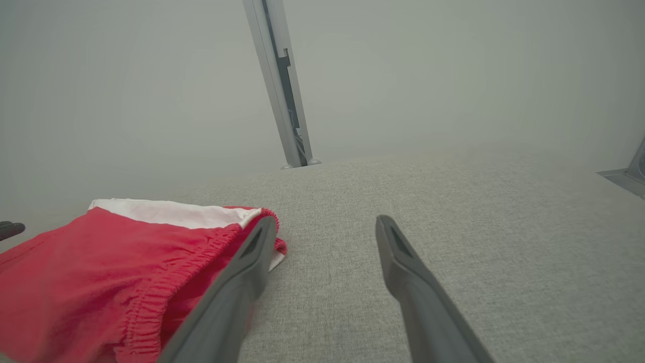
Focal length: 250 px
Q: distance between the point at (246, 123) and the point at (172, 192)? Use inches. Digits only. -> 12.6
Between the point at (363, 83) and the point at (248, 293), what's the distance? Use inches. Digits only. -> 23.5
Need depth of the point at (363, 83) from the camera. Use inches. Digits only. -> 22.8
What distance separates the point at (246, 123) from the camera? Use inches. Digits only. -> 24.1
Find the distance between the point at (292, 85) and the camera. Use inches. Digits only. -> 22.8
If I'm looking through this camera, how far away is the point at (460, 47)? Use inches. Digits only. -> 21.1
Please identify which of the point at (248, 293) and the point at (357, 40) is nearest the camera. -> point at (248, 293)
